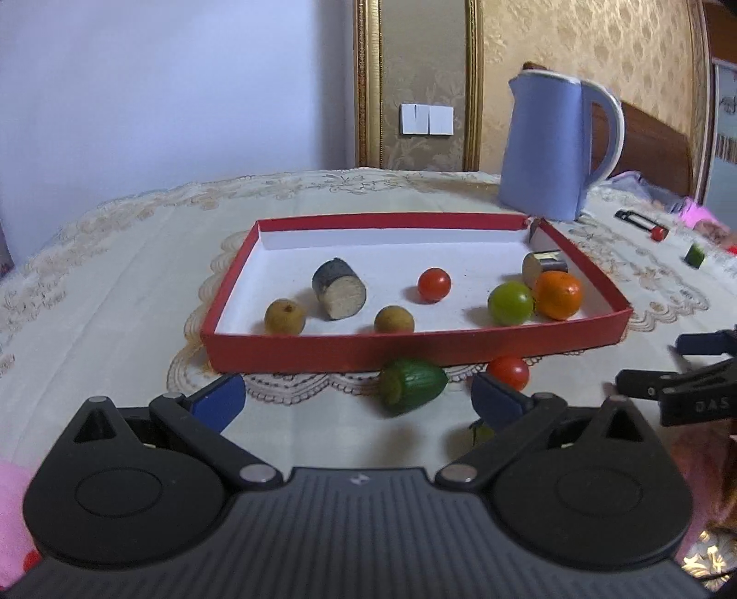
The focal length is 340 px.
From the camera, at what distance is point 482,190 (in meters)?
0.566

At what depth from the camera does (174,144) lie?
30.17 inches

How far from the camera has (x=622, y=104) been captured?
1039mm

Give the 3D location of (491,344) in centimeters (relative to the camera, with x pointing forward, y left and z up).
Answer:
(19.5, -7.8, -3.1)

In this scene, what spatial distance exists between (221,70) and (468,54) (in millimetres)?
701

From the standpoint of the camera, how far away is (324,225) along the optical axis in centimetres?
34.2

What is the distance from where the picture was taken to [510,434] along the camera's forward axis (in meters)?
0.072

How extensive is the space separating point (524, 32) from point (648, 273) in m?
1.049

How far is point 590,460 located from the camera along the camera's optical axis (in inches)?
2.16

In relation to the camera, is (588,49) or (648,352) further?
(588,49)

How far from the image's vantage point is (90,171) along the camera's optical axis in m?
0.699

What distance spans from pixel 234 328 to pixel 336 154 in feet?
2.674

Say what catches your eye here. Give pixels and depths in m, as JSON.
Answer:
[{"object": "green stub", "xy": [412, 385], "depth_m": 0.170}]

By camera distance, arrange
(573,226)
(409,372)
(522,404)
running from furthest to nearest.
(573,226) > (409,372) > (522,404)

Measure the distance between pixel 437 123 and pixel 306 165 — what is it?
395 millimetres

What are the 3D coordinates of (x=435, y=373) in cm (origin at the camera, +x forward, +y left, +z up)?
(18.1, -4.1, -4.4)

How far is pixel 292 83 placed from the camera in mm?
796

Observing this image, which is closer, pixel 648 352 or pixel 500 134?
pixel 648 352
